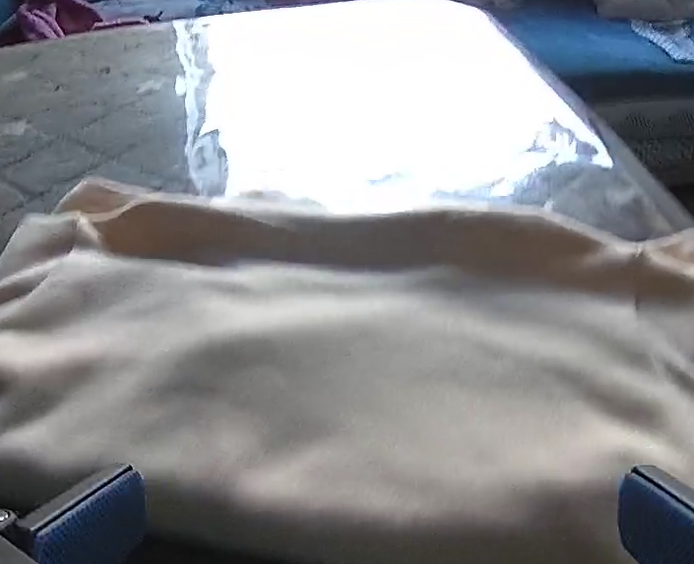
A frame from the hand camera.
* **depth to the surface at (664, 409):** 19.1 cm.
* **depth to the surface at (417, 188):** 34.6 cm.
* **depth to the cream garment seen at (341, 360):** 21.3 cm.
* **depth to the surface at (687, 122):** 148.7 cm.
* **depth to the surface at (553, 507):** 16.7 cm.
